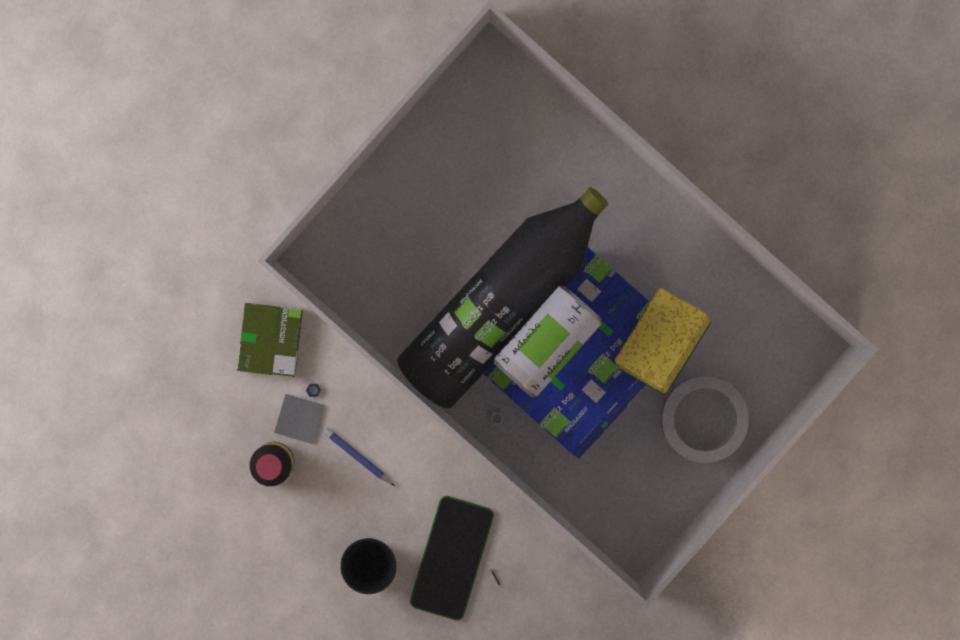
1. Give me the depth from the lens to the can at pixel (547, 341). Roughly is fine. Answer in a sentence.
The can at pixel (547, 341) appears at a camera distance of 3.9 m.
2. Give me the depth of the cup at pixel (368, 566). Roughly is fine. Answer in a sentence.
The cup at pixel (368, 566) lies at roughly 4.1 m from the camera.
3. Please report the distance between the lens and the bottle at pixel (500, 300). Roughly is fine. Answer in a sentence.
The scene depth at the bottle at pixel (500, 300) is 3.9 m.
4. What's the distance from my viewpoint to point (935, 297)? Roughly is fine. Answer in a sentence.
In camera coordinates, point (935, 297) has a depth of 4.1 m.
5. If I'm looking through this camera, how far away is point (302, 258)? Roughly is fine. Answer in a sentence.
The estimated depth of point (302, 258) from the camera is 4.1 m.
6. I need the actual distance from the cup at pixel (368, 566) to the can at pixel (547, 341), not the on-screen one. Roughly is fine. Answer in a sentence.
The distance of the cup at pixel (368, 566) from the can at pixel (547, 341) is about 0.4 m.
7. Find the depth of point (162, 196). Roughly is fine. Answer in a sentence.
Point (162, 196) is at a depth of 4.1 m.
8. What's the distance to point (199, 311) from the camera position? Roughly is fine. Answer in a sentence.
Judging by eye, point (199, 311) is 4.1 m from the camera.
